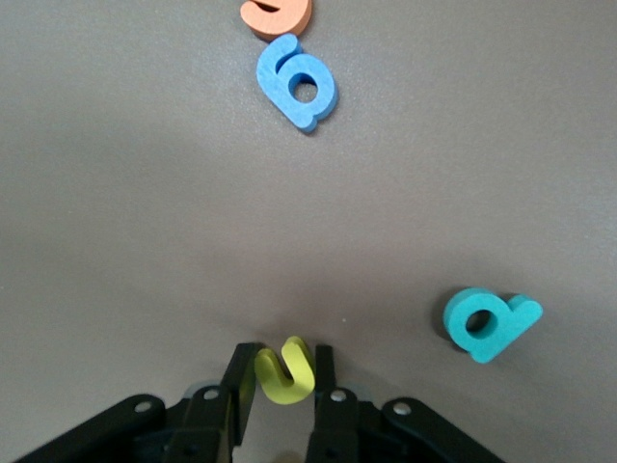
Estimate the extra distance from the camera to the surface at <91, 46> compared with the surface at <540, 31>. (in cm)
2.5
Compared with the surface at <94, 67>, is the orange letter seen at <278, 14> farther from the camera?
No
What's the z-distance of the surface at <227, 147> from the camera in cm?
15.6
Depth to the surface at <215, 134>, please. (in cm)
15.7
How long would a straight line from the surface at <290, 152> to the surface at <91, 46> be in cm?
10.0
